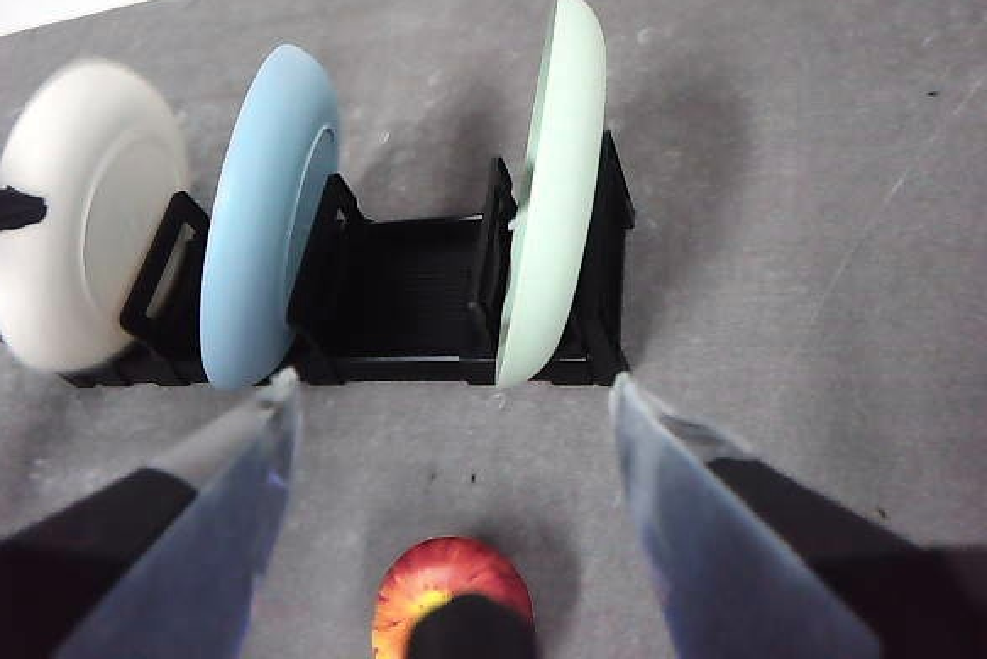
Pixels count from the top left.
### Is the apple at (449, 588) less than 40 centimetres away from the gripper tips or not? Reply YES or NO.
YES

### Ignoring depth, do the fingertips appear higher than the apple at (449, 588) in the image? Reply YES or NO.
YES

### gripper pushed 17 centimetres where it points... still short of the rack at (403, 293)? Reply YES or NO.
YES

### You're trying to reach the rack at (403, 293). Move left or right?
Left

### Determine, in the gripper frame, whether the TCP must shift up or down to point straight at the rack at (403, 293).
Down

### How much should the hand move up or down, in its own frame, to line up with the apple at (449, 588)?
18.0 centimetres down

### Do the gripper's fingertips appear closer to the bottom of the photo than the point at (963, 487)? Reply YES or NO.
NO

